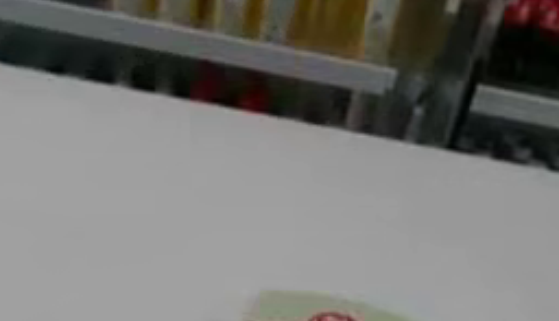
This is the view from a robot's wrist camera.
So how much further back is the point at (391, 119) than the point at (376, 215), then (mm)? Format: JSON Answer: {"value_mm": 647}
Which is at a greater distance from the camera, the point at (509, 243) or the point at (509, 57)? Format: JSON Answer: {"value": "point at (509, 57)"}
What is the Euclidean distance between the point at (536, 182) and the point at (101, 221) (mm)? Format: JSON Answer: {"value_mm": 344}
